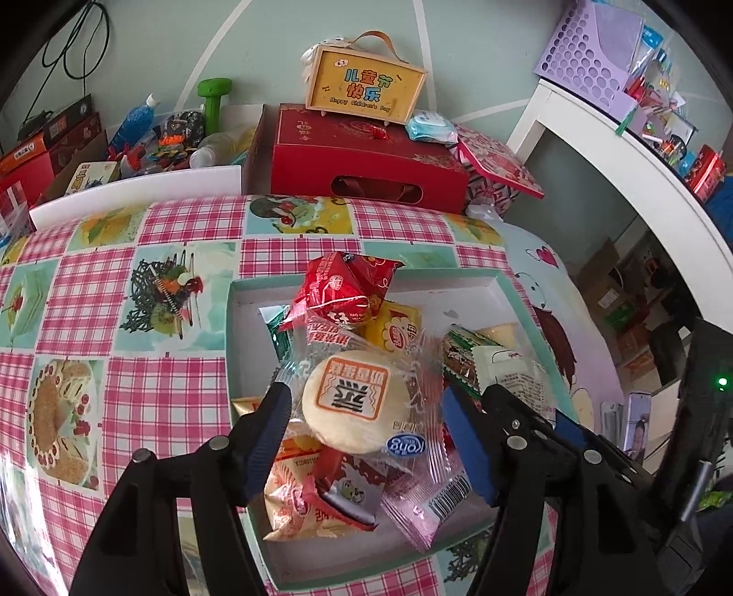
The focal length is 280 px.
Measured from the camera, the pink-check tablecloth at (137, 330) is 190 millimetres away.
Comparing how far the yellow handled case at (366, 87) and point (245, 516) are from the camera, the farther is the yellow handled case at (366, 87).
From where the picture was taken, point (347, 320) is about 166 millimetres away.
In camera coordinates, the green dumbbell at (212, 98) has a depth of 364 millimetres.
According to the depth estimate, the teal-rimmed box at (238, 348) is 210 millimetres from the camera.
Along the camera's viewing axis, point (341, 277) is 169 millimetres out.
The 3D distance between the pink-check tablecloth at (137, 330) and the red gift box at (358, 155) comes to 364 millimetres.
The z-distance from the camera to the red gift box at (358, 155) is 370 millimetres.
